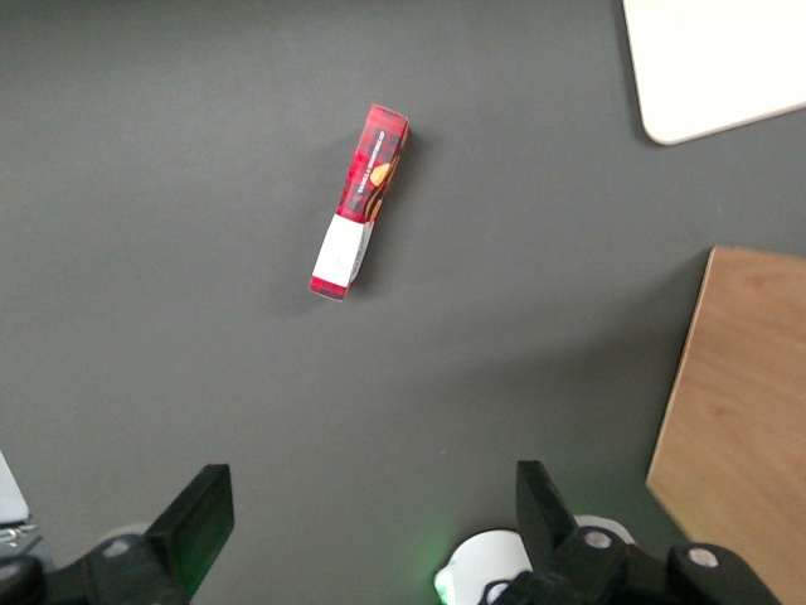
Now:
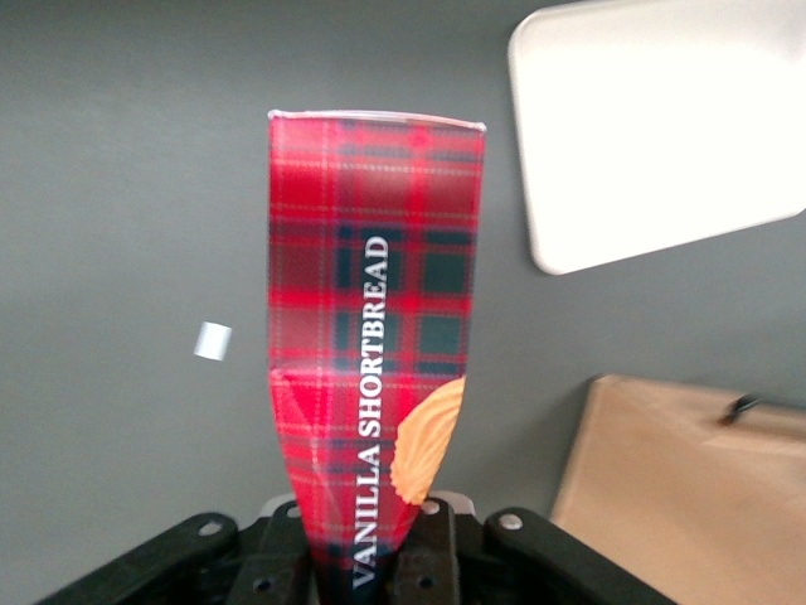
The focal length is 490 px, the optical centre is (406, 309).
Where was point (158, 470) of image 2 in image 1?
[324, 322]
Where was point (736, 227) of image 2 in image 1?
out of view
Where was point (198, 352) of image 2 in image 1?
hidden
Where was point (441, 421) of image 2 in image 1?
moved
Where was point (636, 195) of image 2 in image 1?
[748, 67]
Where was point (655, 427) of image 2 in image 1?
[770, 273]
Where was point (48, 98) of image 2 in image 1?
[260, 25]
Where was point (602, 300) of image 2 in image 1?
[714, 174]
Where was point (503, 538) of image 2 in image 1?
on the gripper
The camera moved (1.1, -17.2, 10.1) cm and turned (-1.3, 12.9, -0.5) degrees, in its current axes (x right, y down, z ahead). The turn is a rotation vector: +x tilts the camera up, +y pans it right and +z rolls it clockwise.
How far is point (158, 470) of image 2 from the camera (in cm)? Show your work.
Match in image 1: (324, 322)
Lens distortion: small
Corrected for the turn = (324, 322) rotated by (1.3, -12.9, 0.5) degrees = (204, 310)
Shift in y = 310 - 470 = -160 px
Pixels from centre = 310 - 309 = 1 px
Depth = (focal length · move down - pixels from centre · move ahead) / shift = (490 · (-17.2) - 1 · 10.1) / (-160) = (-8428 - 10.1) / (-160) = -8438.1 / (-160) = 52.7 cm
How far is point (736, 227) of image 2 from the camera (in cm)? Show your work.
Match in image 1: out of view, so can't triangulate
Depth ≈ 59.0 cm
